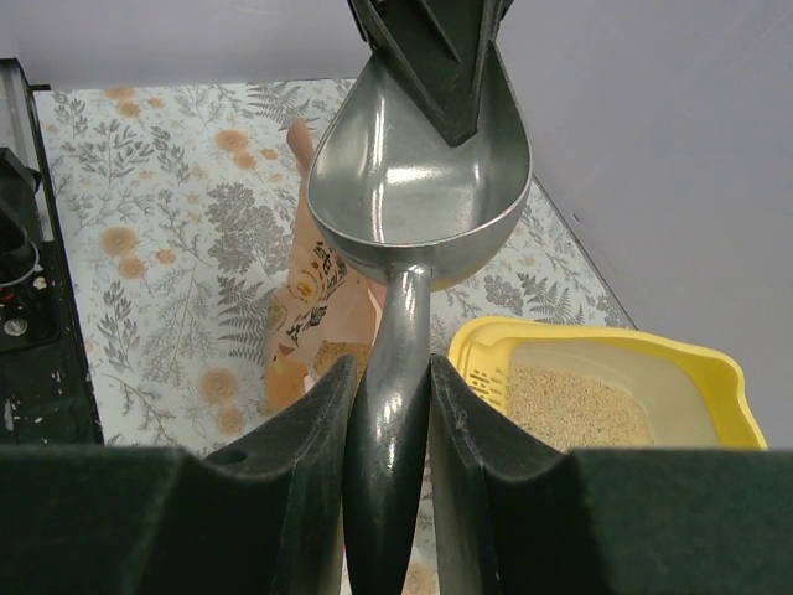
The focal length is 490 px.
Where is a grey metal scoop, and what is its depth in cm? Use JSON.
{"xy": [414, 210], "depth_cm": 20.5}
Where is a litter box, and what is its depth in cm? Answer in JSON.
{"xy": [687, 387], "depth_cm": 61.3}
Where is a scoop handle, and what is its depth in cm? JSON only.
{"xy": [389, 418], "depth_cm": 11.9}
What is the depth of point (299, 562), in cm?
6.6
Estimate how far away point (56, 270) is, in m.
0.532
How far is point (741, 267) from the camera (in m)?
0.623
